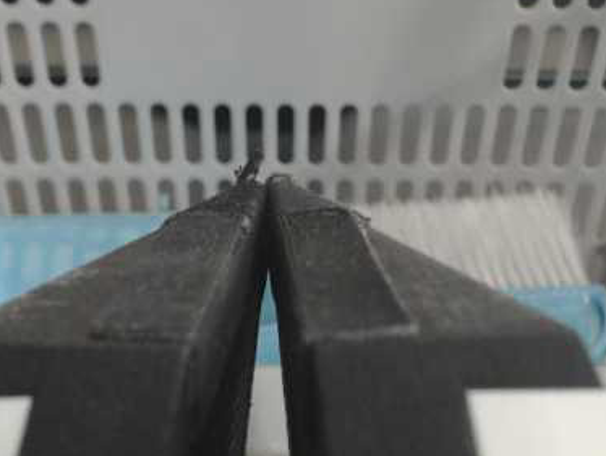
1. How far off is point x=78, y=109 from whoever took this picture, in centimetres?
50.4 centimetres.
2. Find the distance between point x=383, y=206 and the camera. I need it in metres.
0.513 metres.
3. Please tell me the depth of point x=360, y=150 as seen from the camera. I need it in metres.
0.517 metres.
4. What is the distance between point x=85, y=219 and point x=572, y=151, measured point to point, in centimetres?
24.2 centimetres.
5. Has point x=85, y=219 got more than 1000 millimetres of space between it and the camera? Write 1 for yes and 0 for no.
0
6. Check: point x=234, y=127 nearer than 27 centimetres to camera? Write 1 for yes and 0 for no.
0
